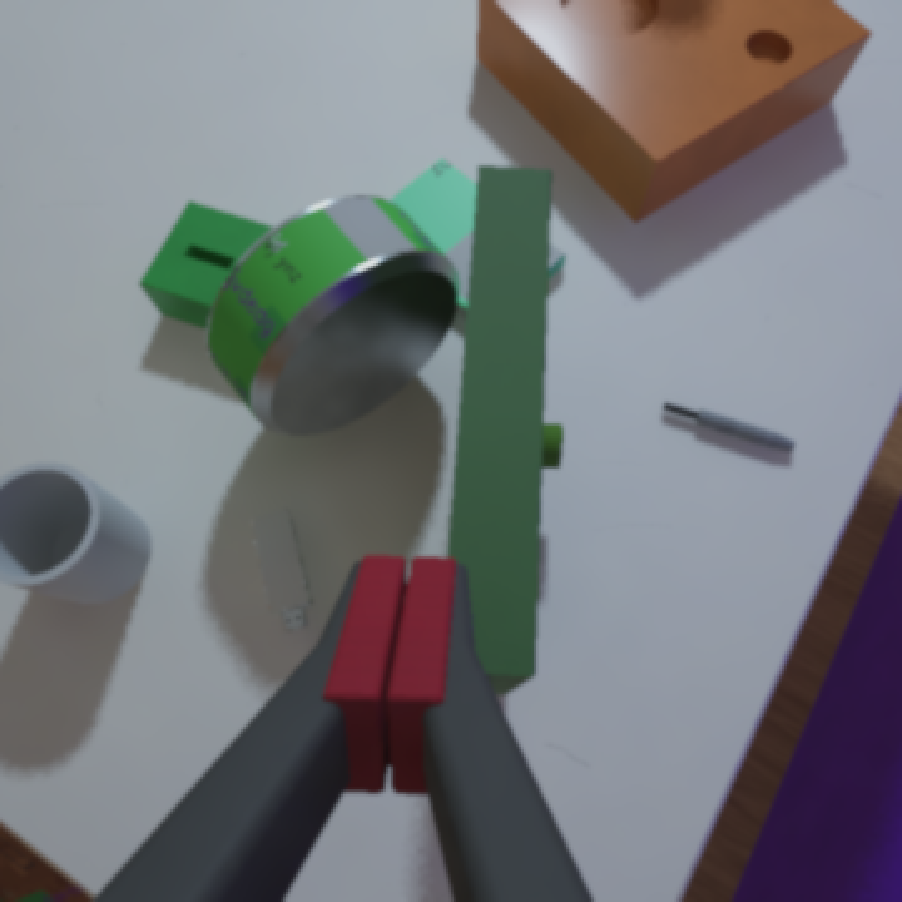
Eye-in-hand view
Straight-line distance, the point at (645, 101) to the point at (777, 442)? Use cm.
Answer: 14.9cm
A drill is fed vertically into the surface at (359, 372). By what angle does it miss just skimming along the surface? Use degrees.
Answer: 0°
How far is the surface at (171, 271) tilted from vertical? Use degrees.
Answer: 90°
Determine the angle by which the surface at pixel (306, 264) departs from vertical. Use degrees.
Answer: 83°
